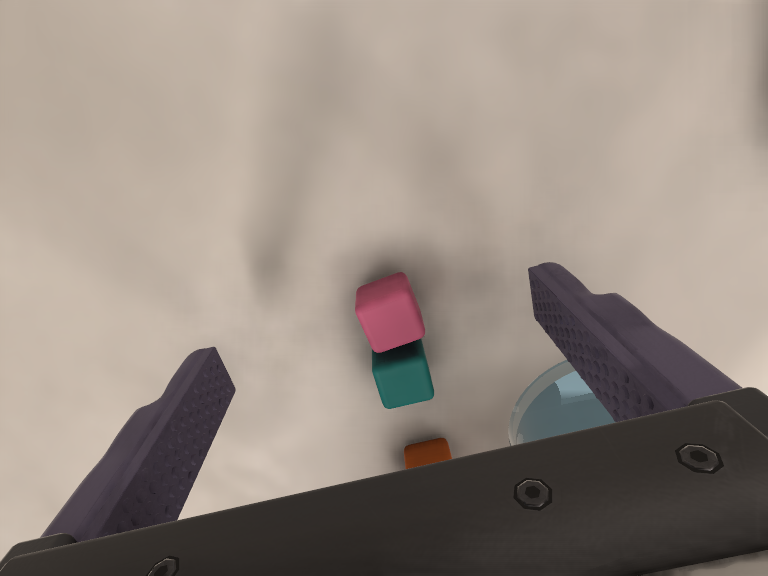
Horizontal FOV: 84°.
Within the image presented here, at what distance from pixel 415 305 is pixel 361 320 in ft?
0.068

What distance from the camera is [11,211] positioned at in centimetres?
15.9

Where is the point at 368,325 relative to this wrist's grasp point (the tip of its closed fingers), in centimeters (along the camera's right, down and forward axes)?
(-0.2, -0.1, 0.7)

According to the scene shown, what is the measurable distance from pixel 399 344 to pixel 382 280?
0.026 meters

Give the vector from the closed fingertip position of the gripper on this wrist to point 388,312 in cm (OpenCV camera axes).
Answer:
(0.5, -0.6, 0.5)

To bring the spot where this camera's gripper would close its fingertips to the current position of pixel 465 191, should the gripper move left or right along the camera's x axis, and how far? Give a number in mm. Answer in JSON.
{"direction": "right", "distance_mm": 34}

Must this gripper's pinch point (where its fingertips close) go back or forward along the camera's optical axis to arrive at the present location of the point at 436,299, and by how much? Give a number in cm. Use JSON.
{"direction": "forward", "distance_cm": 2.8}

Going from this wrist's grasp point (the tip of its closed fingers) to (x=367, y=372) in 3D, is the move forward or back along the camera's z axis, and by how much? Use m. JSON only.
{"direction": "forward", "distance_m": 0.042}

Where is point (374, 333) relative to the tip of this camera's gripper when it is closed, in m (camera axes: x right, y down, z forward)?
(0.000, 0.002, 0.009)

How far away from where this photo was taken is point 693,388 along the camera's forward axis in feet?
0.258

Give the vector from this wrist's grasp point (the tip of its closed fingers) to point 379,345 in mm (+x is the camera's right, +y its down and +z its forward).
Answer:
(2, 6, 11)

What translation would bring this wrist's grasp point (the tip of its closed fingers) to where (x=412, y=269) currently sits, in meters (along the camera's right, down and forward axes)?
(0.015, -0.023, 0.022)

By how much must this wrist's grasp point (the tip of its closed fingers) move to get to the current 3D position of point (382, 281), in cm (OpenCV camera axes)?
(0.3, -1.8, 1.8)

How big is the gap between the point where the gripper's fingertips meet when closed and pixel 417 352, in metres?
0.026

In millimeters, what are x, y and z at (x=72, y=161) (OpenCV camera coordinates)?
(-111, -45, 153)

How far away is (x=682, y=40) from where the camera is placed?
0.475 ft

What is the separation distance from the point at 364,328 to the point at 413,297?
2.2 centimetres

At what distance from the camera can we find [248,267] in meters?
0.172

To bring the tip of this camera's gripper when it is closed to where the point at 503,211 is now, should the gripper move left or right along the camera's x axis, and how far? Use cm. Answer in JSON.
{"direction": "right", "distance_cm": 5.0}

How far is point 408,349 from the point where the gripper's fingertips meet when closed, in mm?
27
